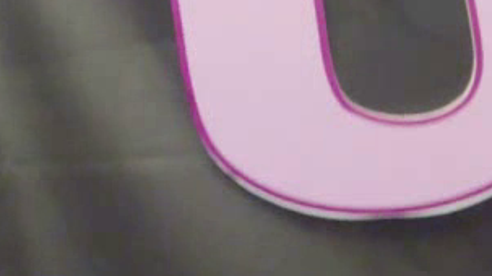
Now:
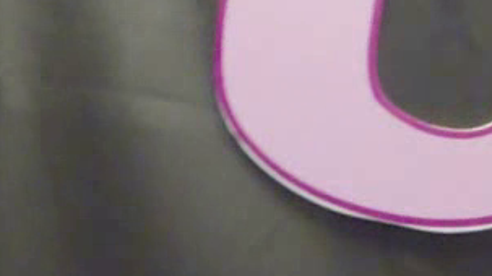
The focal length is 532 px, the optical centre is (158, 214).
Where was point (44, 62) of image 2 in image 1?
[44, 147]
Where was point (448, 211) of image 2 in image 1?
[445, 192]
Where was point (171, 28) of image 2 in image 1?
[144, 90]
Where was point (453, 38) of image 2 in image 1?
[400, 29]
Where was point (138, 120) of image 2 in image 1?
[142, 180]
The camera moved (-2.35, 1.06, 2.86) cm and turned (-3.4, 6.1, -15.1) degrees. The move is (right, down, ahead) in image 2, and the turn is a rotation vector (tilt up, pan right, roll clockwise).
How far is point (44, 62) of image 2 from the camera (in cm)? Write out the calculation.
In image 1: (44, 147)
Lens distortion: too large to triangulate
Depth by eye ~ 29.4 cm
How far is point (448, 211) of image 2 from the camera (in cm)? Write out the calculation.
In image 1: (445, 192)
Lens distortion: too large to triangulate
Depth by eye ~ 25.1 cm
